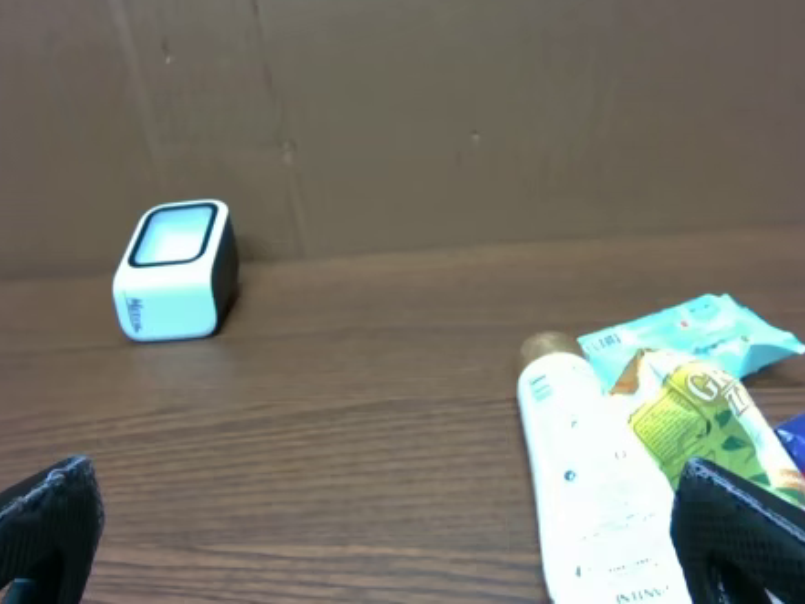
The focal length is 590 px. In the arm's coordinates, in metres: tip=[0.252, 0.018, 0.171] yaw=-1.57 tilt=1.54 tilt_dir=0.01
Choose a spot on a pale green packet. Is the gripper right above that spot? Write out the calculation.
Pale green packet: at (710, 329)
Going straight down, the gripper lands: below the image
Error right in the image ≈ 0.199 m
Error up in the image ≈ 0.269 m
Image right, in the arm's axes = (cos(yaw), sin(yaw)) = (cos(-1.57), sin(-1.57)) = (0.001, -1.000)
Image up, in the arm's axes = (-sin(yaw), cos(yaw)) = (1.000, 0.001)
Move = error right × image right + error up × image up = 0.199 × (0.001, -1.000) + 0.269 × (1.000, 0.001) = (0.269, -0.199) m
Goal = tip + move = (0.252, 0.018) + (0.269, -0.199) = (0.521, -0.181) m
Distance to move = √(0.269² + (-0.199)²) = 0.335 m
Lined up (within 0.02 m)? 0.335 ≥ 0.02, so no
